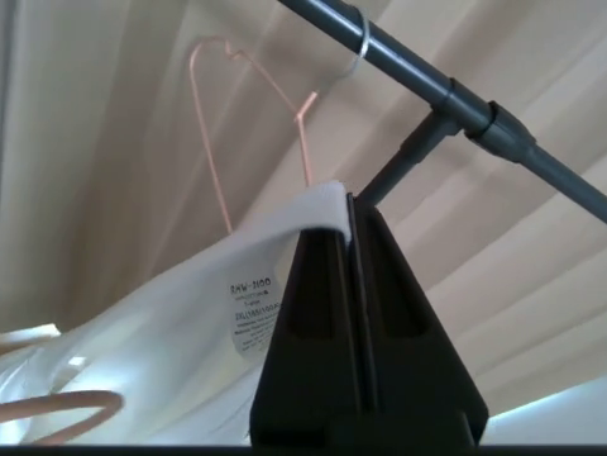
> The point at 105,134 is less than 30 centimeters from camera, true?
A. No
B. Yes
A
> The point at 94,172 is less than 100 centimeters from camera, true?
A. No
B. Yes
B
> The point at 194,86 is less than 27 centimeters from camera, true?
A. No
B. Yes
A
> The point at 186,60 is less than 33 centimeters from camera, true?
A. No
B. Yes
A
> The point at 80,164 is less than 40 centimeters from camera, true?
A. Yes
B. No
B
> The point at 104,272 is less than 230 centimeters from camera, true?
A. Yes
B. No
A
